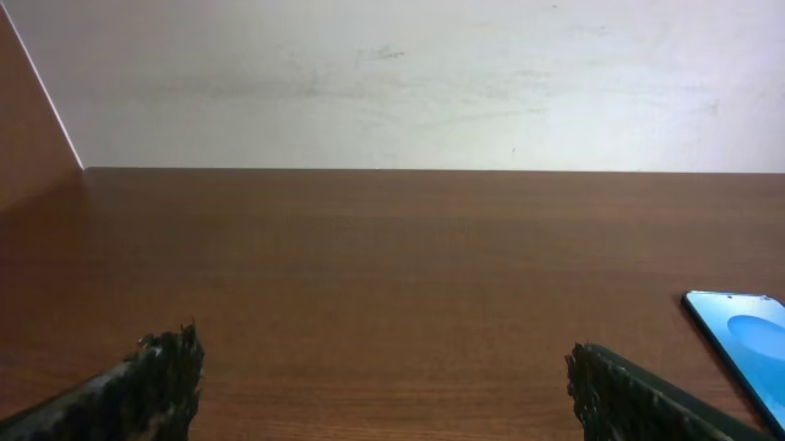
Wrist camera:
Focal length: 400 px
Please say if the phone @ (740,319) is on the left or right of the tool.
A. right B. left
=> A.
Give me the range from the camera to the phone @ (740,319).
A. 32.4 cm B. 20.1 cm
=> A.
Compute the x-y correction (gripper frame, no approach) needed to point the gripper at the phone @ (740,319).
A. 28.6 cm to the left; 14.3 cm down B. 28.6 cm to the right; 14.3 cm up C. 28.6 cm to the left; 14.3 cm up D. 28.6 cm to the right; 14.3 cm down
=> D.
